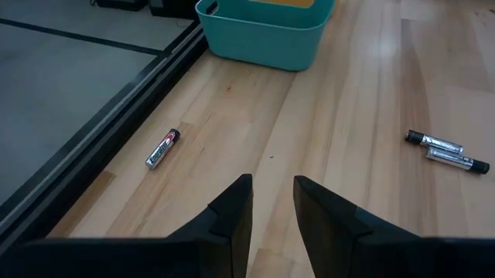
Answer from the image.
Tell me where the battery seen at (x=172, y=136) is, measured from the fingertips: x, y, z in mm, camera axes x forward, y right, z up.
(127, -82, 24)
